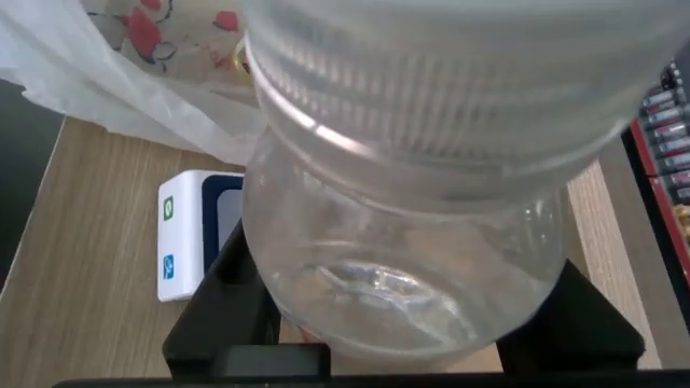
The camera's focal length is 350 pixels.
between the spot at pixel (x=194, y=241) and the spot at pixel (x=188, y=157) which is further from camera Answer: spot at pixel (x=188, y=157)
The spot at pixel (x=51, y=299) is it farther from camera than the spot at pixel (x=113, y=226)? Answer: Nope
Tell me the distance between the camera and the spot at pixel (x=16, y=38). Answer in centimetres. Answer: 23.9
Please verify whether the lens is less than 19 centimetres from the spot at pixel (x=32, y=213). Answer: Nope
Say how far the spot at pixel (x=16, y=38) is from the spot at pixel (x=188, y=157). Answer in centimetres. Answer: 14.3
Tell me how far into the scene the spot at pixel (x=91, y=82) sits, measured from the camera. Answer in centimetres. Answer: 24.7
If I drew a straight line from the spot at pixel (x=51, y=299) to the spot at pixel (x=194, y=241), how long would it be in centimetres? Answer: 10.2
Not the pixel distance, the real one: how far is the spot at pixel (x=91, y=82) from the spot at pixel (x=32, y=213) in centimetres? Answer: 10.5
